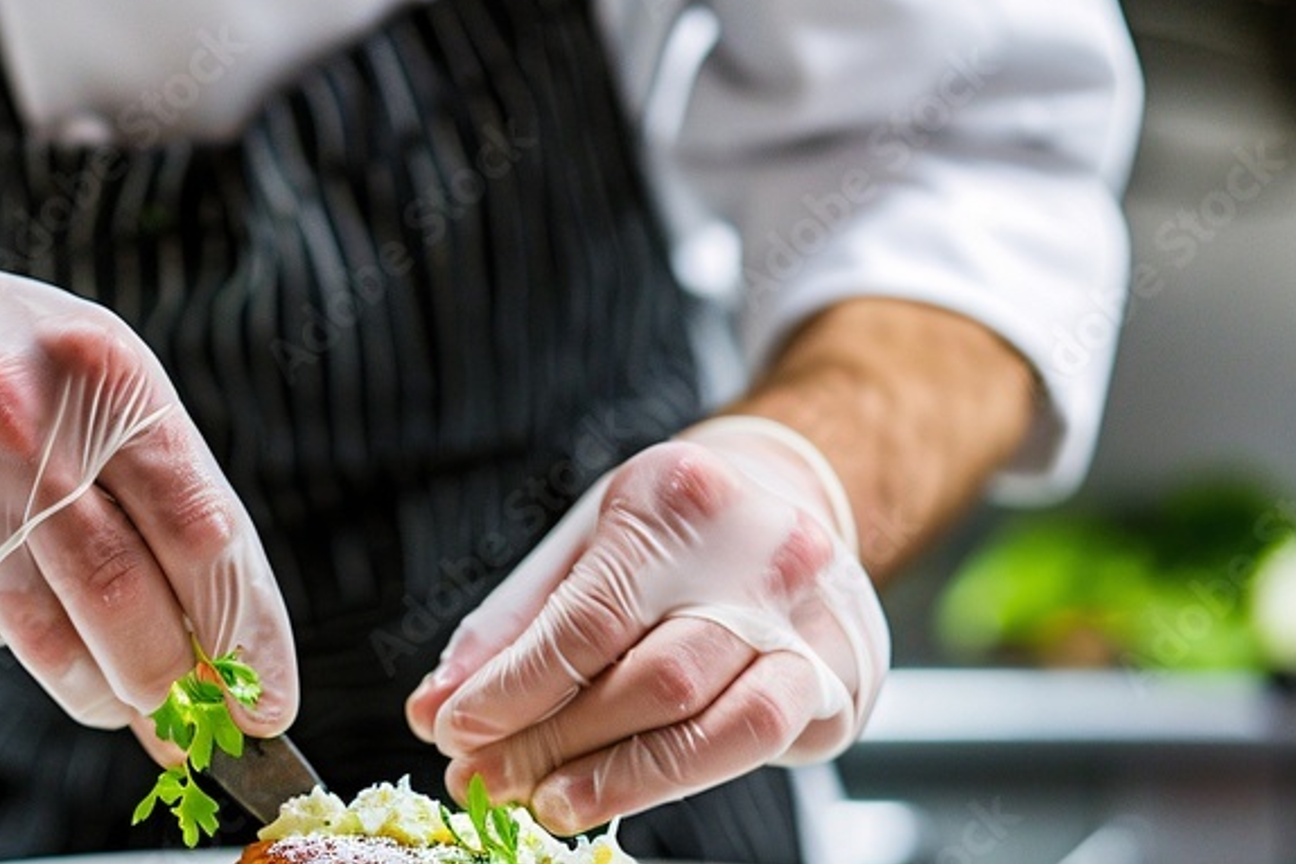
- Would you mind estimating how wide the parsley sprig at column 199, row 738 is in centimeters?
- 2.0 centimeters
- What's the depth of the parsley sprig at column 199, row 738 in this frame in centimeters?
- 64.1 centimeters
